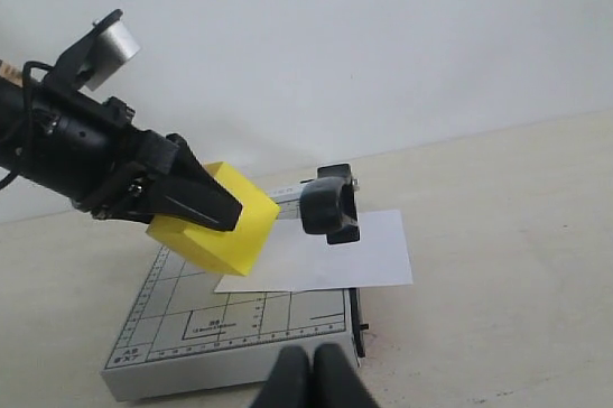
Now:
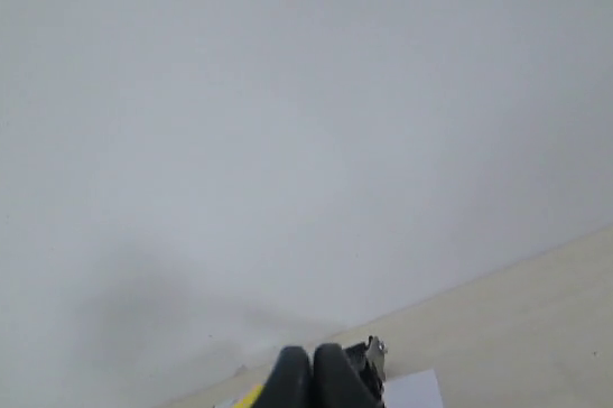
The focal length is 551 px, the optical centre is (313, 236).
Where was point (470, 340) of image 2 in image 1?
[444, 190]
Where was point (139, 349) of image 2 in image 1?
hidden
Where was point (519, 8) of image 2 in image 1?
out of view
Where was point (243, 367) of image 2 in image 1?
hidden
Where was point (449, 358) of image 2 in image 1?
[421, 203]
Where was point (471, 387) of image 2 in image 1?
[436, 233]
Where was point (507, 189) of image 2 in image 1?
[523, 43]
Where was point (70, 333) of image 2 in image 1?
hidden
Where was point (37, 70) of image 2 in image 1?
out of view
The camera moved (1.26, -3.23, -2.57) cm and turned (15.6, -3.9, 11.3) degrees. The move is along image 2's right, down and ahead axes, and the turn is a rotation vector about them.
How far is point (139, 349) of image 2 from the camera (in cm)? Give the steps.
Same point in image 1: hidden, so can't triangulate
Depth by eye ≈ 73.2 cm
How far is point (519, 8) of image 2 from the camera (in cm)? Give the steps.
Same point in image 1: out of view, so can't triangulate
Depth by eye ≈ 59.0 cm
